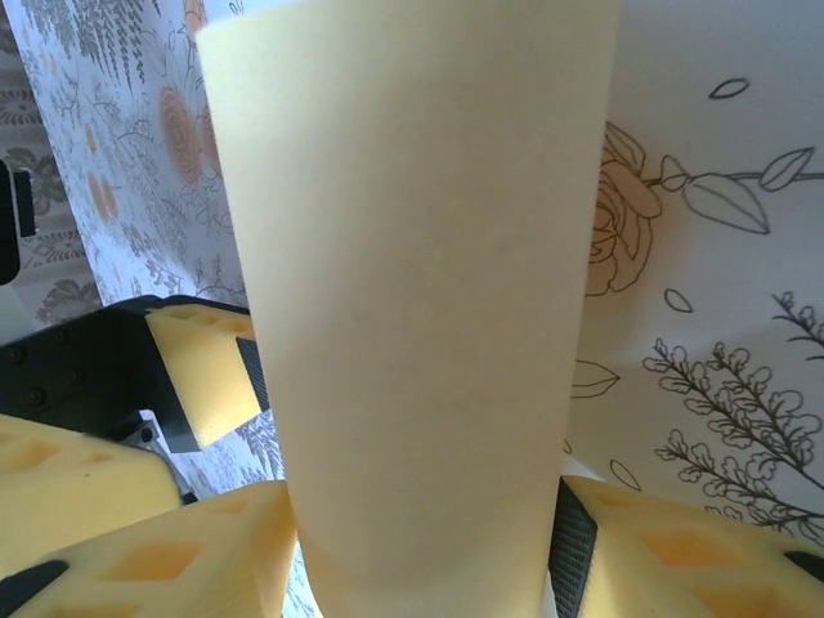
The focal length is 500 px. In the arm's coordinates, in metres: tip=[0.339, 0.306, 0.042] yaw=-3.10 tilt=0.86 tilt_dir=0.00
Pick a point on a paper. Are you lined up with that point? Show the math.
Paper: pixel (410, 144)
Where the gripper would land if lowered vertically: (422, 500)
Gap right in the picture ≈ 0.015 m (as if seen from straight overhead; perspective puts the point's pixel left of the landing spot)
Gap up in the picture ≈ 0.065 m
Picture right, in the arm's axes = (cos(yaw), sin(yaw)) = (cos(-3.10), sin(-3.10)) = (-0.999, -0.042)
Picture up, in the arm's axes = (-sin(yaw), cos(yaw)) = (0.042, -0.999)
Move = gap right × picture right + gap up × picture up = 0.015 × (-0.999, -0.042) + 0.065 × (0.042, -0.999) = (-0.012, -0.066) m
Goal = tip + move = (0.339, 0.306) + (-0.012, -0.066) = (0.327, 0.240) m
Length of the move = √((-0.012)² + (-0.066)²) = 0.067 m
Lined up (within 0.02 m)? 0.067 ≥ 0.02, so no
